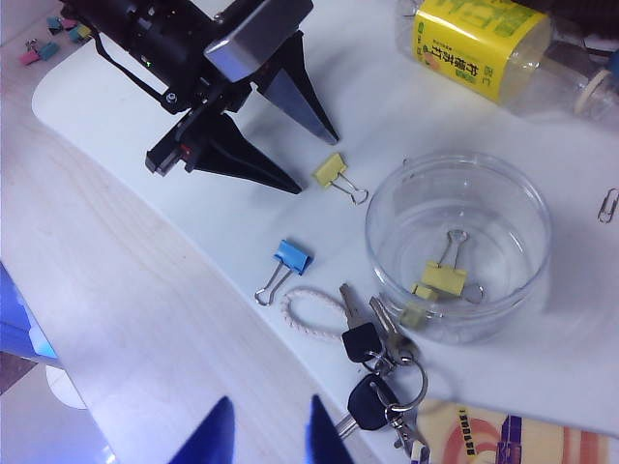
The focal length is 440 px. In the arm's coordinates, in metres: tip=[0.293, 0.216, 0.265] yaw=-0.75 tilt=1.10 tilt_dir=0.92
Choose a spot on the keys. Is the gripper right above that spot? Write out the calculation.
Keys: at (367, 357)
Spot straight below the gripper: (359, 463)
Gap right in the image ≈ 0.008 m
Gap up in the image ≈ 0.056 m
Image right, in the arm's axes = (cos(yaw), sin(yaw)) = (cos(-0.75), sin(-0.75)) = (0.732, -0.682)
Image up, in the arm's axes = (-sin(yaw), cos(yaw)) = (0.682, 0.732)
Move = gap right × image right + gap up × image up = 0.008 × (0.732, -0.682) + 0.056 × (0.682, 0.732) = (0.044, 0.036) m
New position = tip + move = (0.293, 0.216) + (0.044, 0.036) = (0.337, 0.252) m
Length of the move = √(0.044² + 0.036²) = 0.057 m
Lined up (within 0.02 m)? 0.057 ≥ 0.02, so no
